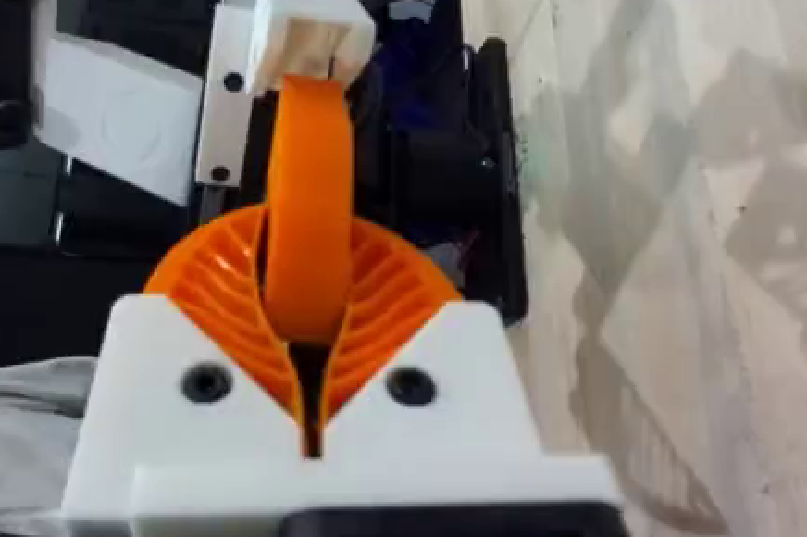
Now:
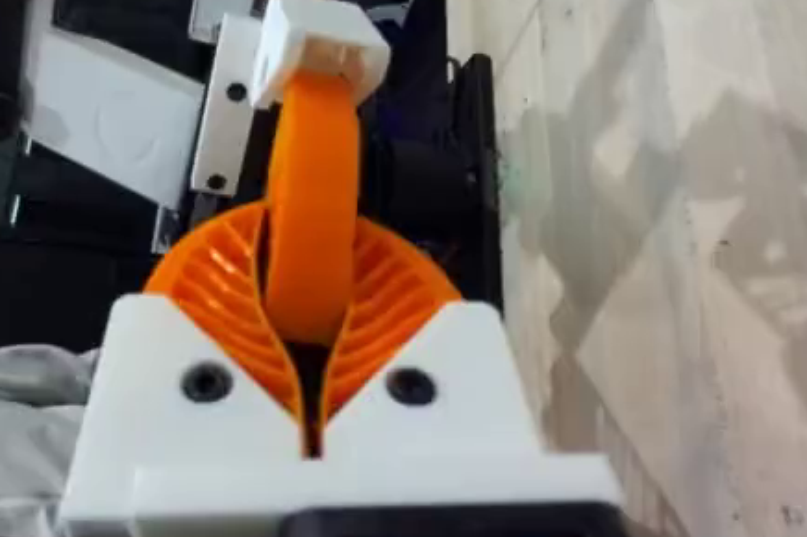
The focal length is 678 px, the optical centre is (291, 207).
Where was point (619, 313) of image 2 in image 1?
[640, 290]
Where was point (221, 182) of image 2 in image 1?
[224, 174]
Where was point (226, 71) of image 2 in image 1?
[222, 61]
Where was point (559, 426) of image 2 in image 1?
[586, 410]
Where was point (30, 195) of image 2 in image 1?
[74, 212]
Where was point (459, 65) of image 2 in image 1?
[474, 51]
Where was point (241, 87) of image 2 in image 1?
[237, 77]
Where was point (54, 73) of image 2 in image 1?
[61, 76]
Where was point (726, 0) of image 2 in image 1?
out of view
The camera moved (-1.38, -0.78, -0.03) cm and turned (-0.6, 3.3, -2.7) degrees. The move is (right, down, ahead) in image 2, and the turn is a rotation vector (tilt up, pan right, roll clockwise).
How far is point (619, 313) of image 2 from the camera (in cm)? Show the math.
Match in image 1: (640, 290)
Lens distortion: small
Corrected for the turn = (640, 290) rotated by (0.6, -3.3, 2.7) degrees = (588, 296)
Disparity in x = 588 - 619 = -31 px
Pixels from centre = 588 - 291 = 297 px
Depth = (focal length · move right - pixels from centre · move ahead) / disparity = (678 · (-1.38) - 297 · (-0.03)) / (-31) = (-935.64 - (-8.91)) / (-31) = -926.73 / (-31) = 29.9 cm
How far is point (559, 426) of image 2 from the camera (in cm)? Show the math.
Match in image 1: (586, 410)
Lens distortion: small
Corrected for the turn = (586, 410) rotated by (0.6, -3.3, 2.7) degrees = (530, 410)
Disparity in x = 530 - 559 = -29 px
Pixels from centre = 530 - 291 = 239 px
Depth = (focal length · move right - pixels from centre · move ahead) / disparity = (678 · (-1.38) - 239 · (-0.03)) / (-29) = (-935.64 - (-7.17)) / (-29) = -928.47 / (-29) = 32.0 cm
